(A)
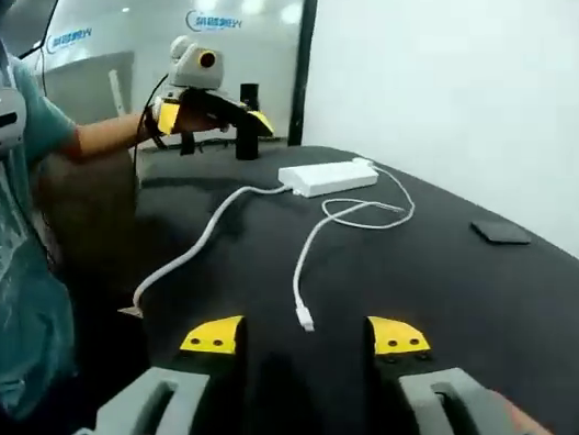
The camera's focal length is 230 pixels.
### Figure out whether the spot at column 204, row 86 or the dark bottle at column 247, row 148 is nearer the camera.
spot at column 204, row 86

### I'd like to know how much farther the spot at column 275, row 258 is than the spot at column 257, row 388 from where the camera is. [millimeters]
128

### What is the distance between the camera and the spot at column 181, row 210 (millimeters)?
333

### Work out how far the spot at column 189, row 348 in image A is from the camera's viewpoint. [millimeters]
75

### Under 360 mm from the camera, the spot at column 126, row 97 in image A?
No.

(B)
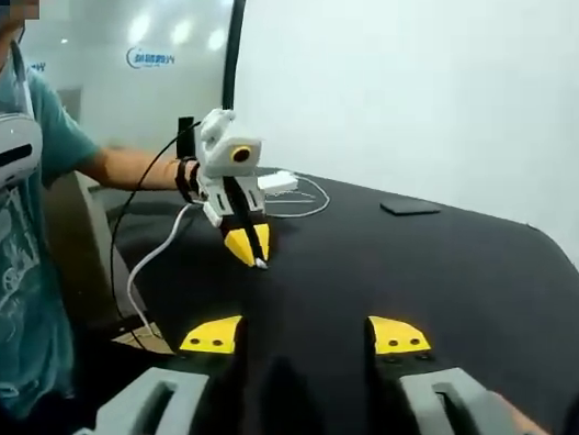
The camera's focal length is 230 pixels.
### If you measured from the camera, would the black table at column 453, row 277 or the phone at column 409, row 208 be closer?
black table

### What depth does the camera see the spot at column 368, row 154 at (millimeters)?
712

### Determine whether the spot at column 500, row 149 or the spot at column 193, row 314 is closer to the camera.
spot at column 193, row 314

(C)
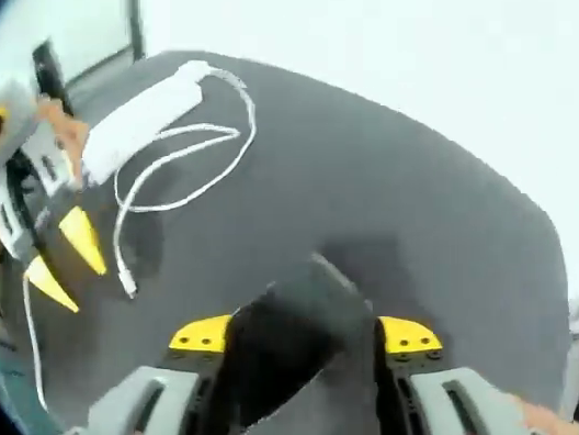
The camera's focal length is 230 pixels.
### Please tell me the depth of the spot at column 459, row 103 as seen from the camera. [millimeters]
297

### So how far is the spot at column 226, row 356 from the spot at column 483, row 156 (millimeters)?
513

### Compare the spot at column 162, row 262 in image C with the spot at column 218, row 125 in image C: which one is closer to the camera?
spot at column 162, row 262 in image C

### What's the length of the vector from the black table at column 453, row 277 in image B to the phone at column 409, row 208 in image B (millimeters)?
306

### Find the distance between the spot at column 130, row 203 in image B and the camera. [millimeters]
494

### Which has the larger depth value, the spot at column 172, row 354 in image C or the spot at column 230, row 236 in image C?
spot at column 230, row 236 in image C

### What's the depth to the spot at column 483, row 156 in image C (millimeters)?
332

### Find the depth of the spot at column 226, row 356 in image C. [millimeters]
73

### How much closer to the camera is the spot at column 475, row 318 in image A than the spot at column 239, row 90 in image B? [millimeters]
876

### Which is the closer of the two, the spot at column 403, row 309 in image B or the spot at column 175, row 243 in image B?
spot at column 403, row 309 in image B

